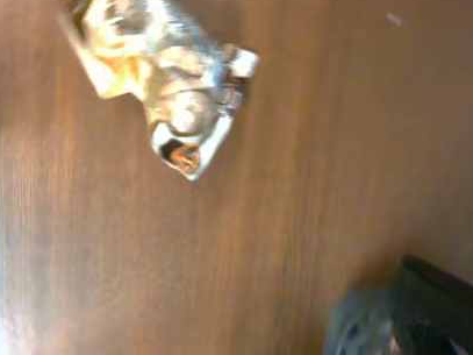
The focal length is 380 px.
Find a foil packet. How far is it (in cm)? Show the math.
Position in the image: (150, 56)
Edge pixels: (99, 96), (179, 7)
Apparent size = sqrt((179 - 99)**2 + (96 - 7)**2) = 120 px
True size ~ 9.4 cm
Distance from the camera = focal length * true size / apparent size = 380 * 9.4 / 120 = 29.8 cm
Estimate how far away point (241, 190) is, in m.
0.384
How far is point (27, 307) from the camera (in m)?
0.366
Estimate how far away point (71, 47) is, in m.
0.321
